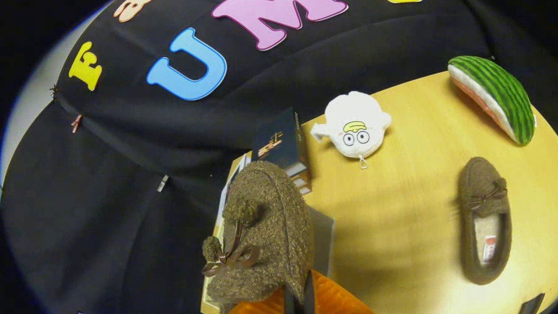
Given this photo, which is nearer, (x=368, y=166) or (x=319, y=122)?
(x=368, y=166)

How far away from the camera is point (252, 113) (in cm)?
87.2

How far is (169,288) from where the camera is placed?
0.773 meters

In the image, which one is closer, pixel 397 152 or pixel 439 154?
pixel 439 154

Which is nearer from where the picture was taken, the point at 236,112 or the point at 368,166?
the point at 368,166

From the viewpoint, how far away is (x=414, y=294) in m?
0.211

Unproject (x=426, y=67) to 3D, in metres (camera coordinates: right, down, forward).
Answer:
(0.539, -0.436, 0.574)

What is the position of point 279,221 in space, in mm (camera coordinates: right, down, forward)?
(0, 47, 127)

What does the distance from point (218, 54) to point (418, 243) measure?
87.5 centimetres

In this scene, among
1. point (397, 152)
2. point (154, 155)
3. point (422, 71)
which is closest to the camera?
point (397, 152)

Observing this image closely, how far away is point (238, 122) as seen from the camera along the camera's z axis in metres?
0.909

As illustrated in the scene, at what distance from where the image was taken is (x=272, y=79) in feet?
2.433

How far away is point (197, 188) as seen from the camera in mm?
1212

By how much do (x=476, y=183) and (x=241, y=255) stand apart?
1.156 feet

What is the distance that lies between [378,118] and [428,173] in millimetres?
187

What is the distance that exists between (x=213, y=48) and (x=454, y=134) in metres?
0.810

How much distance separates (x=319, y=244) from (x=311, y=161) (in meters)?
0.334

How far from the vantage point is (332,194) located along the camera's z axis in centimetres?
49.6

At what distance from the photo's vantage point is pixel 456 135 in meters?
0.338

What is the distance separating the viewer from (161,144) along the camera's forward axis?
1009 millimetres

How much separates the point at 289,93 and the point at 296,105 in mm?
65

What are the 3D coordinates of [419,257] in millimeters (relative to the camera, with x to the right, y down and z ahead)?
(243, 191, 253)

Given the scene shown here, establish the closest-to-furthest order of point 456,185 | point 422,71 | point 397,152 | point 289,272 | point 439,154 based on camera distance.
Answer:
point 289,272, point 456,185, point 439,154, point 397,152, point 422,71
